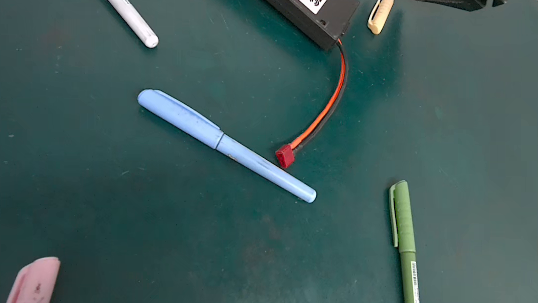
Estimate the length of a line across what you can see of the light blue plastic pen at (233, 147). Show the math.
True span ≈ 13.8 cm
Edges: (141, 92), (315, 196)
Span in pixels = √((315 − 141)² + (196 − 92)²) = 203 px
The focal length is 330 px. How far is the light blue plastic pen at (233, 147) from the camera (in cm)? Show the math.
Depth = focal length × true span ÷ span in pixels = 330 × 13.8 ÷ 203 = 22.4 cm
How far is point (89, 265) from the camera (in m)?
0.184
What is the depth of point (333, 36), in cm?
29.8
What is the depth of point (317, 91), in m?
0.300
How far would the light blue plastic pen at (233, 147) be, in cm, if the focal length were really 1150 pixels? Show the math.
Depth = focal length × true span ÷ span in pixels = 1150 × 13.8 ÷ 203 = 78.2 cm
